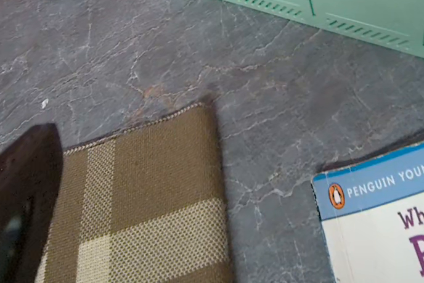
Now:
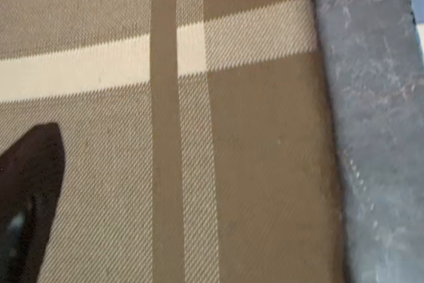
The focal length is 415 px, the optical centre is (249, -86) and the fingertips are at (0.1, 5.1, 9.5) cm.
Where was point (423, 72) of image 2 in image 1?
[331, 277]
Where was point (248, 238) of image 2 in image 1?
out of view
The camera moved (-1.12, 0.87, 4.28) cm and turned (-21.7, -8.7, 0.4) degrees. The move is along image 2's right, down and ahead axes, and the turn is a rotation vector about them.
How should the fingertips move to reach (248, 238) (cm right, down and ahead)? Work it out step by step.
In image 1: out of view, so can't triangulate
Depth by eye ≈ 23.9 cm
Right of the camera ≈ 0.0 cm
Down from the camera ≈ 17.4 cm
From the fingertips = (right, down, depth) - fingertips = (0.0, 17.4, 23.9) - (0.1, 5.1, 9.5) = (-0.1, 12.3, 14.4) cm
Is that point where the fingertips would close? no
